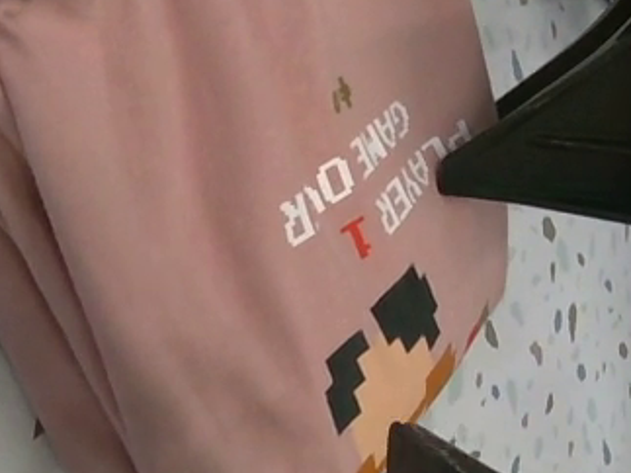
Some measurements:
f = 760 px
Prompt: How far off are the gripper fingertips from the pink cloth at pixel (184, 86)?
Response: around 0.094 meters

